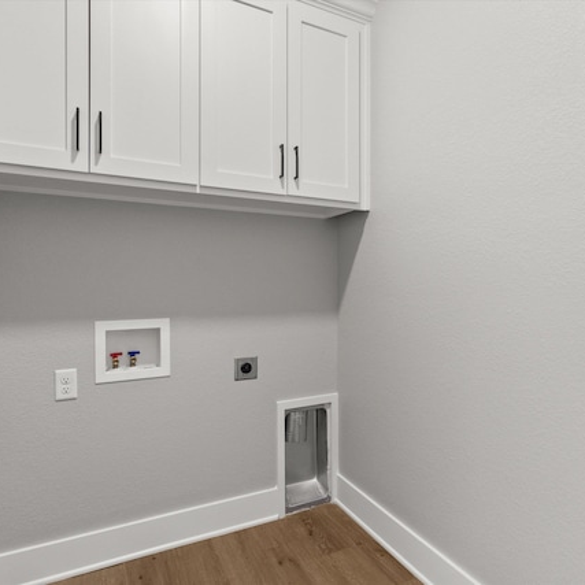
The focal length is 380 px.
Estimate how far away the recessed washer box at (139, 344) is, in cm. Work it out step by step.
Endpoints: (94, 351), (170, 351)
Actual span ≈ 32.6 cm
Span in the image = 170 - 94 = 76 px
Depth = focal length · actual span / span in the image = 380 · 32.6 / 76 = 163.0 cm
